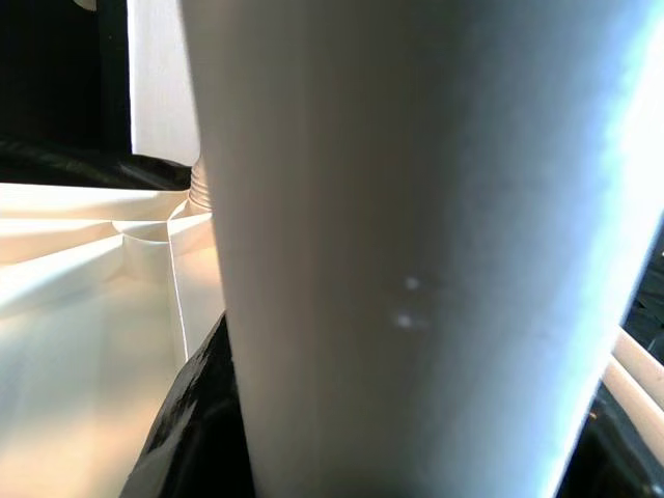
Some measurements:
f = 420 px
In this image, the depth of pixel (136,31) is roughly 469mm.
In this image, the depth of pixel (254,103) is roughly 49mm.
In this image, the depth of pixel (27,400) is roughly 199mm.
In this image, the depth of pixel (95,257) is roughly 293mm.
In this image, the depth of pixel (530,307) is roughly 52mm.
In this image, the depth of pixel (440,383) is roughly 55mm.
